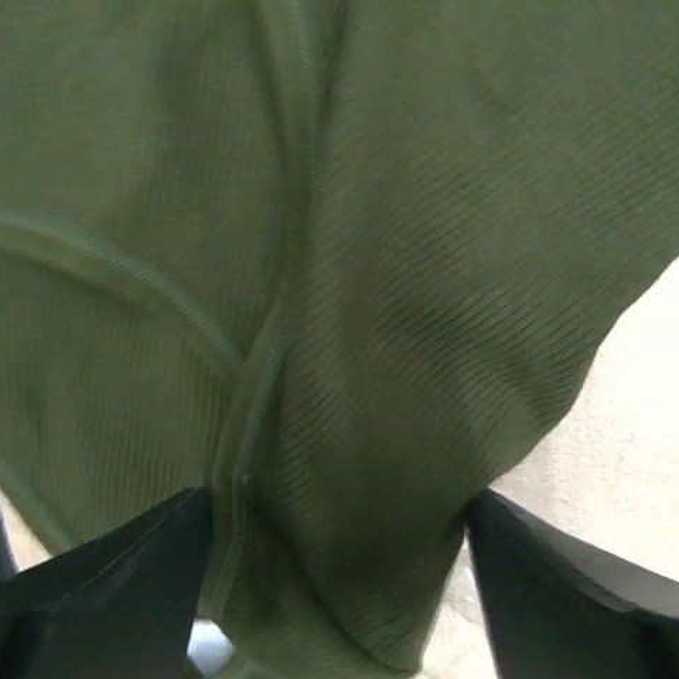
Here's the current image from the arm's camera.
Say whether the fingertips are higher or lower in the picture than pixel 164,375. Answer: The fingertips are lower in the picture.
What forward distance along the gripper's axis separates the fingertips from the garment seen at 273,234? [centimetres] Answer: Still 2.8 centimetres.
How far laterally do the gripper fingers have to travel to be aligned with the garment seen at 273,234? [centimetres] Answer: I'd say 1.2 centimetres left.
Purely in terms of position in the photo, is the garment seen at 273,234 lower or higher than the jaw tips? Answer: The garment seen at 273,234 is higher in the photo.
